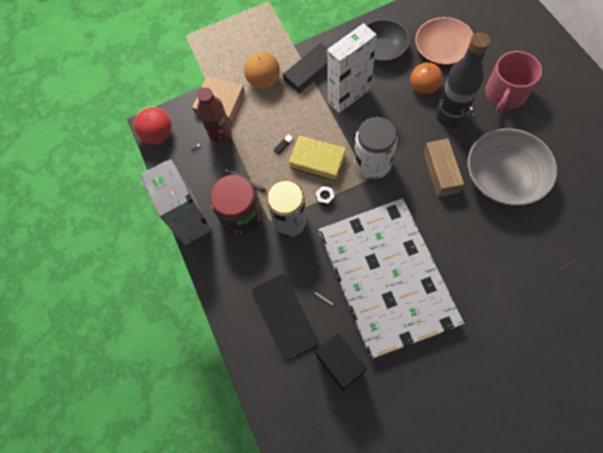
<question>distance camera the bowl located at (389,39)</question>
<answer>About 113.6 cm.</answer>
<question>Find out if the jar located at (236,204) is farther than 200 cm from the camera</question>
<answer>no</answer>
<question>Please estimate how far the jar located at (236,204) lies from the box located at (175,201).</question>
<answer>Somewhere around 11.1 cm.</answer>
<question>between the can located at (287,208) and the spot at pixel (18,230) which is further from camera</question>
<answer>Probably the spot at pixel (18,230).</answer>
